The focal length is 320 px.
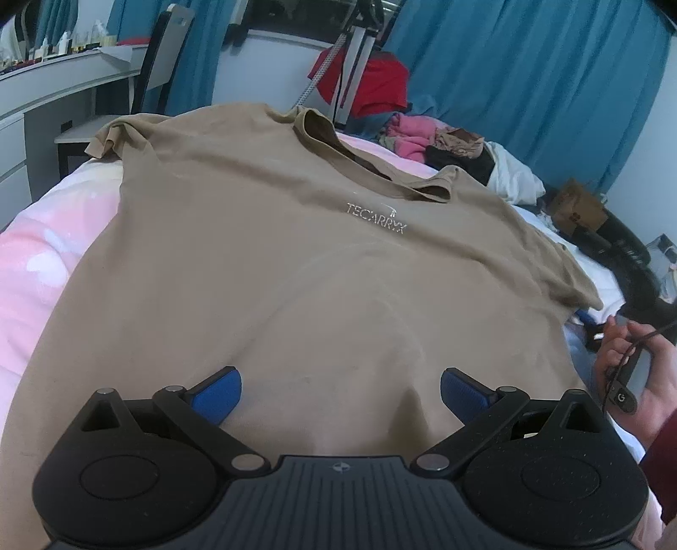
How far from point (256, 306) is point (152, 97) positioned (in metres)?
1.463

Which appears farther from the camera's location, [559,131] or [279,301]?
[559,131]

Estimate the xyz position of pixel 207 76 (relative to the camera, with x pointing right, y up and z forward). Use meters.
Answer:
(-0.642, 1.057, 1.156)

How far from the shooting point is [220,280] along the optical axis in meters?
0.194

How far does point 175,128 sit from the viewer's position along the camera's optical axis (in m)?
0.276

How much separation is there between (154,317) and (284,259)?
0.335ft

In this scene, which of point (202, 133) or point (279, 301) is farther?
point (202, 133)

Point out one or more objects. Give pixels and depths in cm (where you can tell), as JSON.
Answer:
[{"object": "red garment", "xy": [368, 85], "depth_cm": 98.1}, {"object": "bed", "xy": [46, 236]}, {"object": "tan T-shirt", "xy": [295, 270], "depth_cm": 22.0}, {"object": "chair", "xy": [160, 59], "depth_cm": 75.0}, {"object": "white desk", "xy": [55, 88]}, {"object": "dark red sleeve", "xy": [664, 478]}]

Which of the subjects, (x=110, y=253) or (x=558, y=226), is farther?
(x=558, y=226)

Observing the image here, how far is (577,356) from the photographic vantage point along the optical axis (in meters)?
0.278

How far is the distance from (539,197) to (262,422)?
4.211ft

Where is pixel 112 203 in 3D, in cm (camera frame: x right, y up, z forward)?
(-20.5, 8.2, 22.1)

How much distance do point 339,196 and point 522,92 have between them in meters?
1.585

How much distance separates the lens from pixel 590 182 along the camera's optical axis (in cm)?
143.0

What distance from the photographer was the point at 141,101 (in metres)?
0.787

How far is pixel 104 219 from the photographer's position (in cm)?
20.5

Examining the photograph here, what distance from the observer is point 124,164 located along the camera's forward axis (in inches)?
9.46

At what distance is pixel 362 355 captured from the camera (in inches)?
7.38
